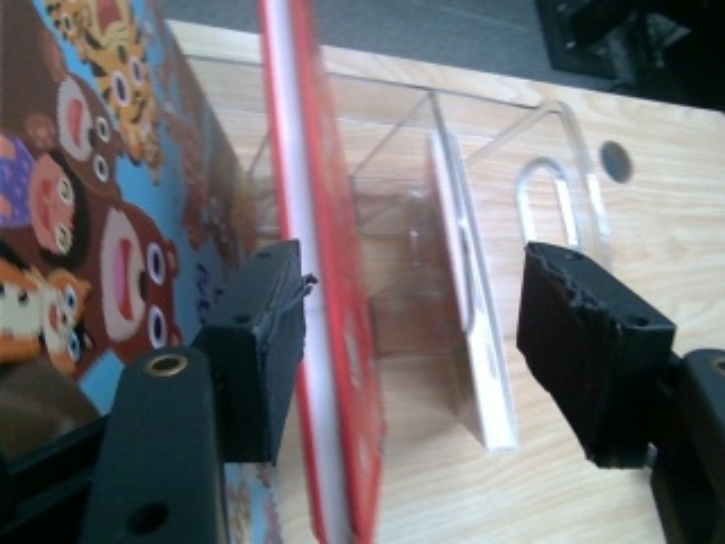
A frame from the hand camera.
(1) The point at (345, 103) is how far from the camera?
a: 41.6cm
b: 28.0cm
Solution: b: 28.0cm
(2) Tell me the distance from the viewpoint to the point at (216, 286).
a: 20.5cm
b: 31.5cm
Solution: a: 20.5cm
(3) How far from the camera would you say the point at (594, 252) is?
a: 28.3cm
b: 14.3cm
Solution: a: 28.3cm
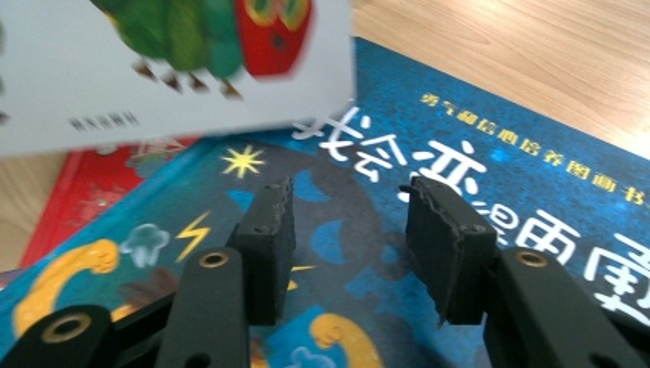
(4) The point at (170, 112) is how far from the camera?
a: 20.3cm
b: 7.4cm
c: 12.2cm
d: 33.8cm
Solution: c: 12.2cm
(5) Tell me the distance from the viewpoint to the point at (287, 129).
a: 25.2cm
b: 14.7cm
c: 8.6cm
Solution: b: 14.7cm
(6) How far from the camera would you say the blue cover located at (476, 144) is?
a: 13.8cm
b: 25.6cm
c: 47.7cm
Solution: a: 13.8cm
